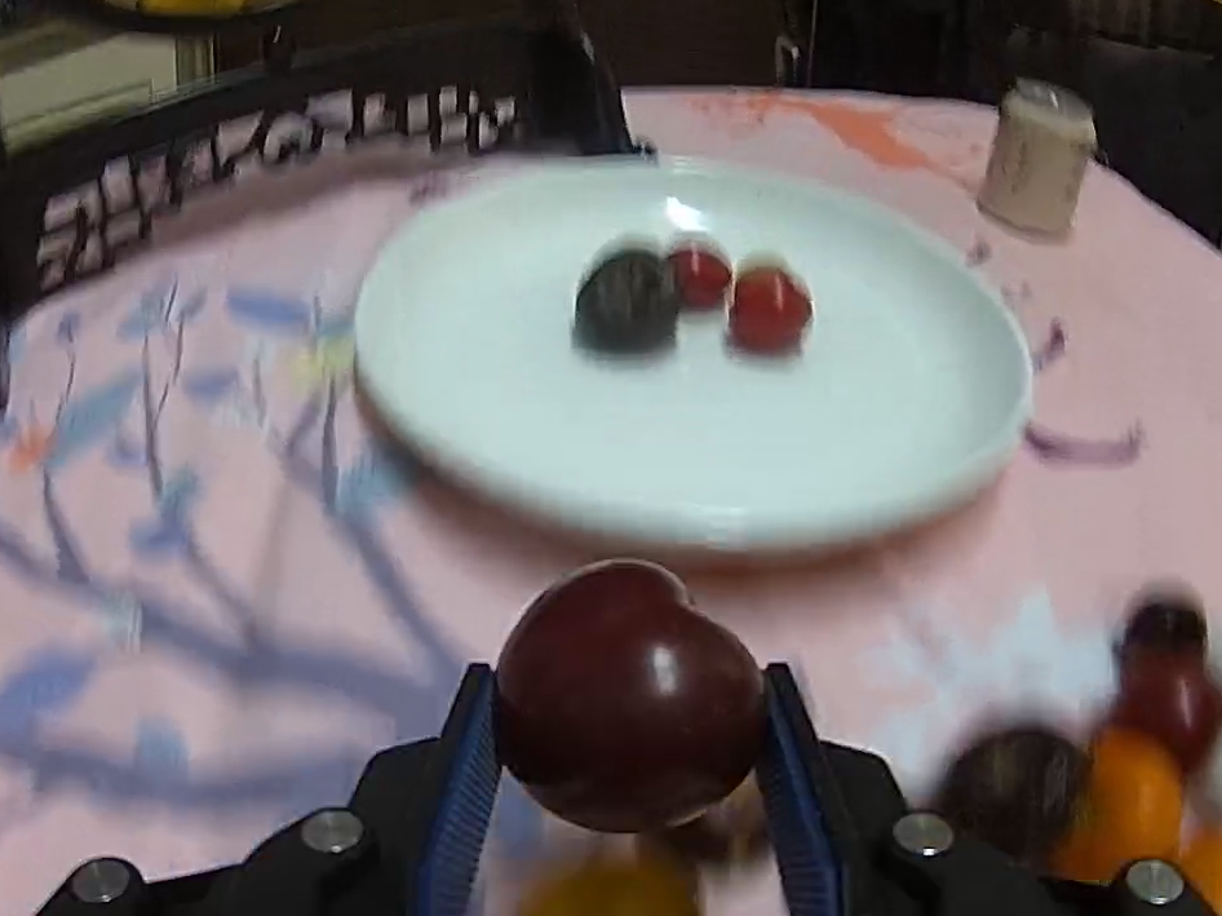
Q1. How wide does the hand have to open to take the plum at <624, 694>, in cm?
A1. 4.0

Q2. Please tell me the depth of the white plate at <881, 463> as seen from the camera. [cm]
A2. 26.8

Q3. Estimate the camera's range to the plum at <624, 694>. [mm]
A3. 102

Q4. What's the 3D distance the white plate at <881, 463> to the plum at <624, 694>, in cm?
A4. 19.1

